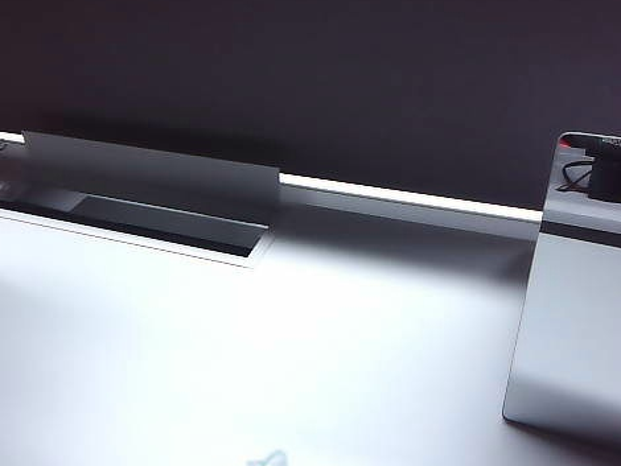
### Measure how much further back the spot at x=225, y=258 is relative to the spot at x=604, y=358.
24.3 cm

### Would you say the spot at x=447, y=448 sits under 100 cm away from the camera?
Yes

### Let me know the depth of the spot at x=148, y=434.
47.8 cm

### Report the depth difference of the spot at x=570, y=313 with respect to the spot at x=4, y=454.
-6.7 cm

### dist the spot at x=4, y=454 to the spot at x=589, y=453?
44.8 cm

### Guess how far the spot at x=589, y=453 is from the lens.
44.6 cm

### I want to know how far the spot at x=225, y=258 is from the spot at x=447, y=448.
30.8 cm

